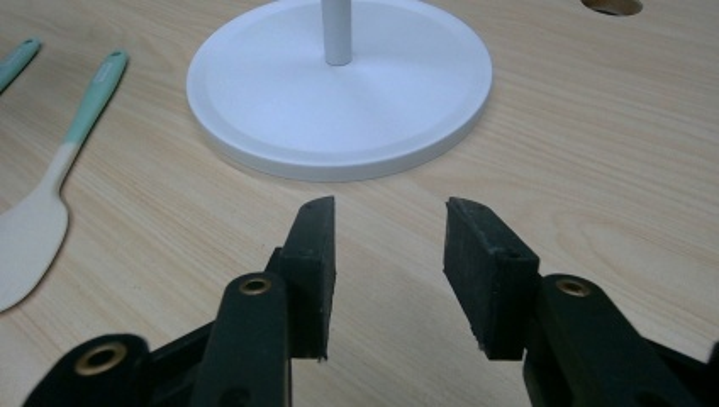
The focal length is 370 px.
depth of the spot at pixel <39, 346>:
15 cm
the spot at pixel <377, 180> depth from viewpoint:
20 cm
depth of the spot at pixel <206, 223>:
19 cm
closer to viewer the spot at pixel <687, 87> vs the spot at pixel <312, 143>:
the spot at pixel <312, 143>
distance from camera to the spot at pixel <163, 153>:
22 cm
